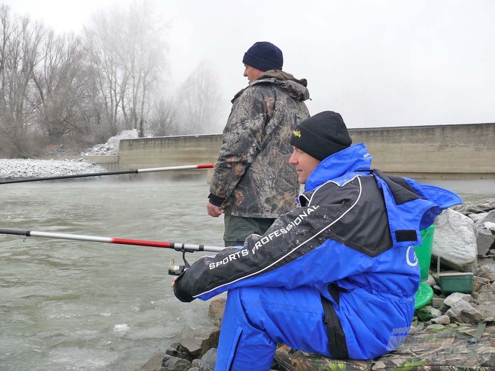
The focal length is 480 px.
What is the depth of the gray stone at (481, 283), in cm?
403.5
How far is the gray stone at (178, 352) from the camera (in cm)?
308.0
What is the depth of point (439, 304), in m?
3.645
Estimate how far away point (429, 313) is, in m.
3.383
